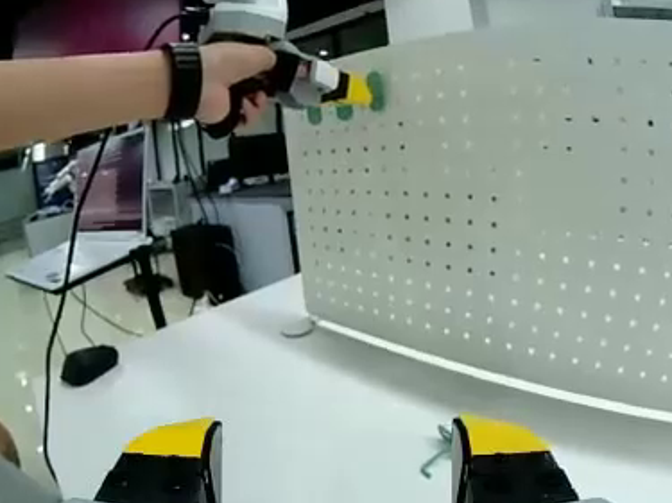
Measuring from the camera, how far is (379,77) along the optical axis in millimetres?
390

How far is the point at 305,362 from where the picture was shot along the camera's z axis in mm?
473

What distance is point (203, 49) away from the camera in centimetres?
24.7

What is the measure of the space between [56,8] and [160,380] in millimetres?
870

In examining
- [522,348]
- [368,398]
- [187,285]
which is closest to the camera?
[522,348]

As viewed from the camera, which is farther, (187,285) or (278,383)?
(187,285)

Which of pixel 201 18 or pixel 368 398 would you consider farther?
pixel 368 398

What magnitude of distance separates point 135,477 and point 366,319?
44.5 centimetres

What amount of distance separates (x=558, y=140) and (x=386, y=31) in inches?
145.39

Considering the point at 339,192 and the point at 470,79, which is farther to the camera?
the point at 339,192

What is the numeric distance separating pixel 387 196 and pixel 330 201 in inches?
3.64

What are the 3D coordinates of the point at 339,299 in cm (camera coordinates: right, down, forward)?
(0.5, 6.8, 53.1)

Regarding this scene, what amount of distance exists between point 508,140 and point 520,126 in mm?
19

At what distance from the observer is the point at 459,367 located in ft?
1.379

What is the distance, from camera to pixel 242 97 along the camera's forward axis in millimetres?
297

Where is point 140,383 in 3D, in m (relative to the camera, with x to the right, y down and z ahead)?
(-0.255, 0.175, 0.428)

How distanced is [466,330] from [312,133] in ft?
1.023

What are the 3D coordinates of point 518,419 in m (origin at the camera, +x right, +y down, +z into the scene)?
(0.181, 0.168, 0.318)

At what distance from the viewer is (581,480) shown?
0.223 metres

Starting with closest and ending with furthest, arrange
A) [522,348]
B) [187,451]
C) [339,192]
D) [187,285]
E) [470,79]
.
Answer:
[187,451] < [470,79] < [522,348] < [339,192] < [187,285]

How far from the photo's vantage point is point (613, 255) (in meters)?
0.272

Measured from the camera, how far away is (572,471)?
0.236 metres

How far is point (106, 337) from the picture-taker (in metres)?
2.161
